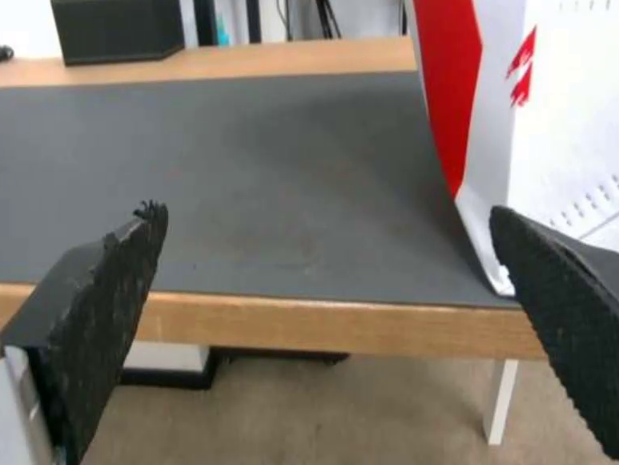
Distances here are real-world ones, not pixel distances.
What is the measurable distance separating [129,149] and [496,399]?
1001mm

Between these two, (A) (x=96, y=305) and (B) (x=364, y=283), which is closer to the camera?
(A) (x=96, y=305)

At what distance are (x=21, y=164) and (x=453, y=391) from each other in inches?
45.51

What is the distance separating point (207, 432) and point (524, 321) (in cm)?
106.6

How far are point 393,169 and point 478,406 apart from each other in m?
1.010

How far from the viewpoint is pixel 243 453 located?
1.063 meters

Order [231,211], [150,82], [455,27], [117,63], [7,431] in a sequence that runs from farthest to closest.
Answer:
[117,63]
[150,82]
[231,211]
[455,27]
[7,431]

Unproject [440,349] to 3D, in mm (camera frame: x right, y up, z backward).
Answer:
(71, -48, -215)

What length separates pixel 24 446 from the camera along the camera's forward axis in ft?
0.199

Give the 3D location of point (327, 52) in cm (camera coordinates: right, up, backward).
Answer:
(3.3, 24.7, -70.9)

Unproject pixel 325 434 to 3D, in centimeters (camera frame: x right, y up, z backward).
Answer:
(4.5, -42.1, -109.4)

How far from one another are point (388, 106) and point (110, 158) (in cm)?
30.8

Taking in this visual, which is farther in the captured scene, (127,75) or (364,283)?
(127,75)

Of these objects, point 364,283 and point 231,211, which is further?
point 231,211

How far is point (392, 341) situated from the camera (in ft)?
0.710

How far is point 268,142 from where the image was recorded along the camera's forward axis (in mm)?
390

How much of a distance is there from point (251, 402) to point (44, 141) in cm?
88.2

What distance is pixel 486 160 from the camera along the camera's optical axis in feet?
0.649

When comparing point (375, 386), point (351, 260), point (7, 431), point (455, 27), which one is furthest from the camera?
point (375, 386)

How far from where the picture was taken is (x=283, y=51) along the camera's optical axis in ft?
2.387

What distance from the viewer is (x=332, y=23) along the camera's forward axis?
2857 millimetres

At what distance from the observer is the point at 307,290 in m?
0.222

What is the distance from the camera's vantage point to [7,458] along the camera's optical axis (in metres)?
0.060
